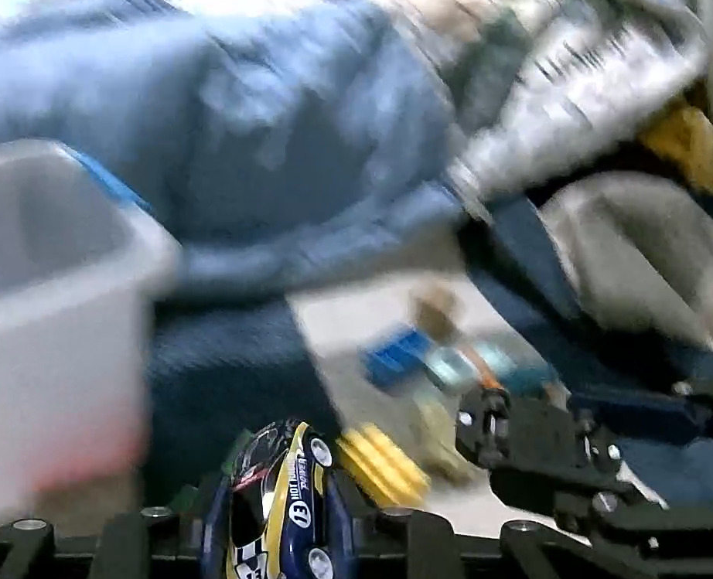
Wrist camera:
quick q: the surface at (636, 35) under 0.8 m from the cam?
Yes.
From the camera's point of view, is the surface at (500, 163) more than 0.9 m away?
No.
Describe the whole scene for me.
A toy car sits at the gripper's jaws at the bottom of the frame, with a pale plastic bin on the left and a few small colorful items on a light surface beyond. Rumpled blue fabric fills much of the background, with white and grey fabric to the right. Most of the background is blurred.
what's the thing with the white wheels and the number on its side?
a toy car
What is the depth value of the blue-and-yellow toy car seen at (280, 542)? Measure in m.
About 0.111 m.
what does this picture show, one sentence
A blurry wrist-camera view of a gripper at work among small colorful objects, a plastic bin and piles of fabric.
